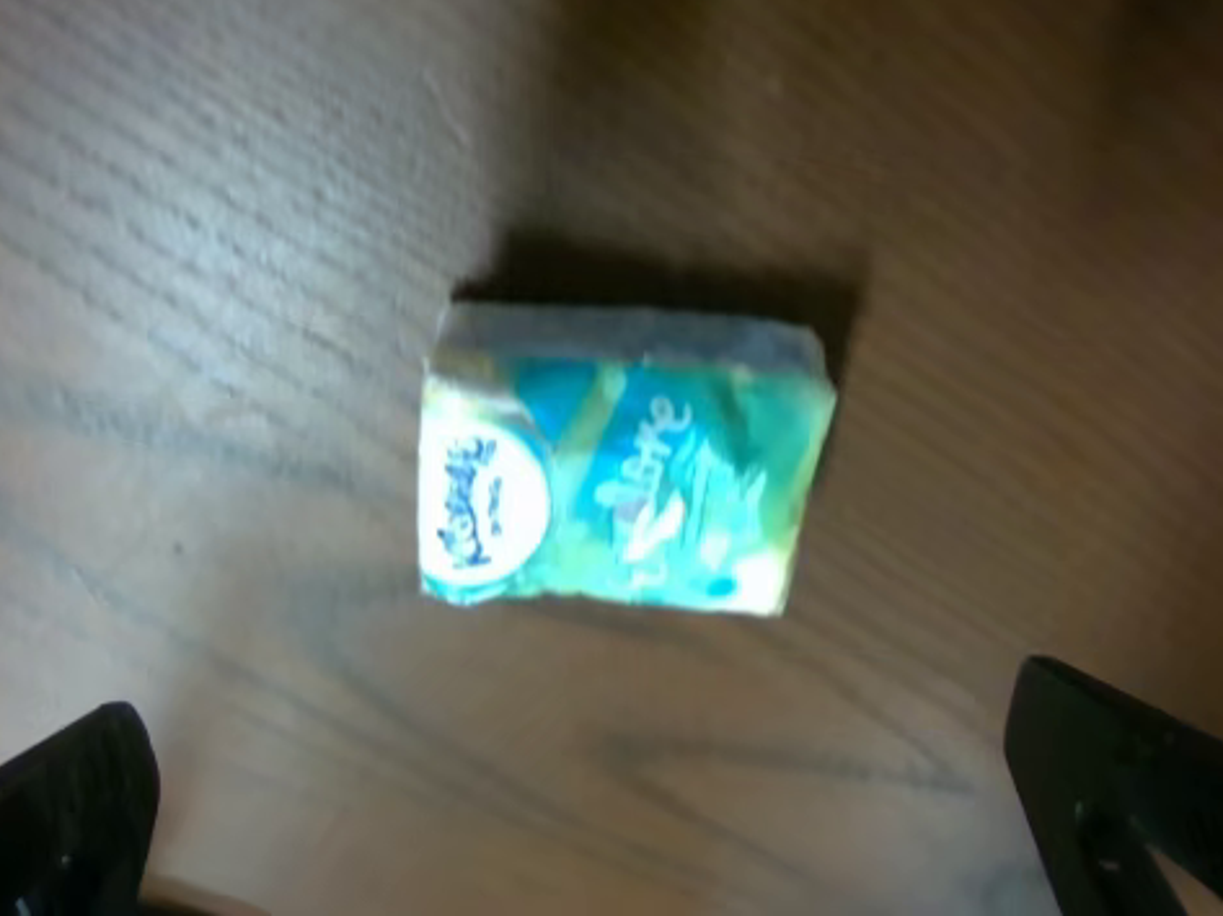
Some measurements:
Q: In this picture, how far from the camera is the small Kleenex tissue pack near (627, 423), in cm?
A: 14.2
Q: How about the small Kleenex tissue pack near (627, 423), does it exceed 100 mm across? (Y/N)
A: N.
